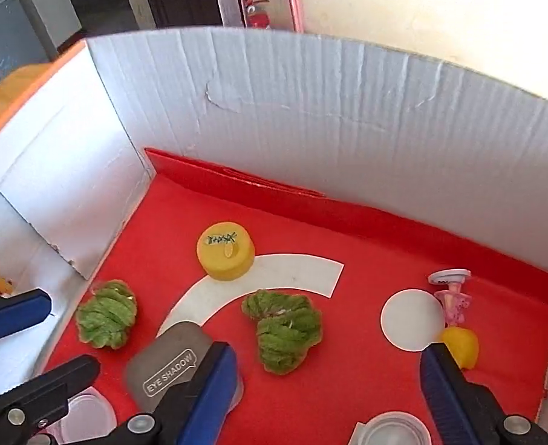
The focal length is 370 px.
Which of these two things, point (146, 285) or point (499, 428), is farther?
point (146, 285)

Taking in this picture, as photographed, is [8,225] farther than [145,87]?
No

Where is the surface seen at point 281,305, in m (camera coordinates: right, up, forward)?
(0.004, -0.046, 0.204)

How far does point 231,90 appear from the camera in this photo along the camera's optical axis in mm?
233

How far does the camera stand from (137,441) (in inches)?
2.56

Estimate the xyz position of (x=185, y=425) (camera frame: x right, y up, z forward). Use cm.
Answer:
(-2.1, -4.5, 7.3)

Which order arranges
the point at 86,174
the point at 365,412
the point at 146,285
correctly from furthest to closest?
1. the point at 86,174
2. the point at 146,285
3. the point at 365,412

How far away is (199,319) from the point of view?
0.714 feet

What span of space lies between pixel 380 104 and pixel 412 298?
0.370ft

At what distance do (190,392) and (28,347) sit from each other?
207 mm

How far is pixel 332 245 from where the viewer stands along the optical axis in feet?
0.765

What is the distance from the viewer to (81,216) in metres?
0.271

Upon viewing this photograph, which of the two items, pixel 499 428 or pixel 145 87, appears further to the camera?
pixel 145 87

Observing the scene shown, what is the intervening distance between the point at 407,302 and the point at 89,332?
0.198 metres

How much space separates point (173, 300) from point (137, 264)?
4.3cm

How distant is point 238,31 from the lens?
0.204m

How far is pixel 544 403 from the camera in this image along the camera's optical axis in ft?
0.508

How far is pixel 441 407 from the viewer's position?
3.27 inches

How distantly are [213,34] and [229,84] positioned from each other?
3.5cm

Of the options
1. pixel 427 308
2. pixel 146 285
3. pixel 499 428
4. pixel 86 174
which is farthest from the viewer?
pixel 86 174

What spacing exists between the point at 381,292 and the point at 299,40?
153 millimetres

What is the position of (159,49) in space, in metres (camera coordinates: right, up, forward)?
(-0.084, 0.123, 0.239)

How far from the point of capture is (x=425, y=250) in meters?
0.217
